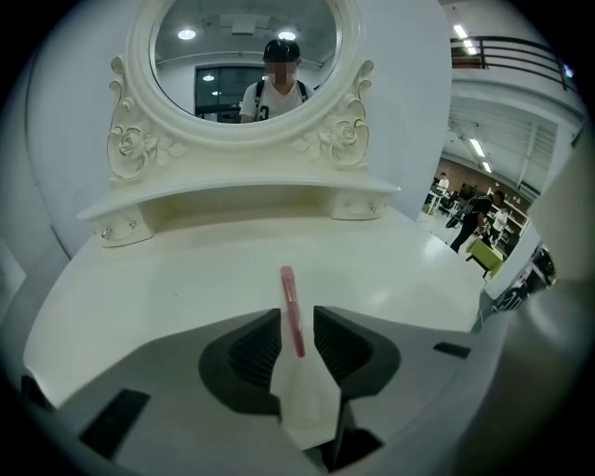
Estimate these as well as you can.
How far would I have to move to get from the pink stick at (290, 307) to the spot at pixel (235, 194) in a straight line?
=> Just about 10.9 in.
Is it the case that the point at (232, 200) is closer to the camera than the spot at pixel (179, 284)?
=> no
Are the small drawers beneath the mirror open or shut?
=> Shut
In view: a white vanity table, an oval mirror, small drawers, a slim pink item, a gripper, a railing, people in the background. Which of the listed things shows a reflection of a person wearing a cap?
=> Mirror
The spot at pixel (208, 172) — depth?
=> 10.4 in.
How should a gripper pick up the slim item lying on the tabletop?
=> Close the jaws gently across its narrow middle and lift it straight up.
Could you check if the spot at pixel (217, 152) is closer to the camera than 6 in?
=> no
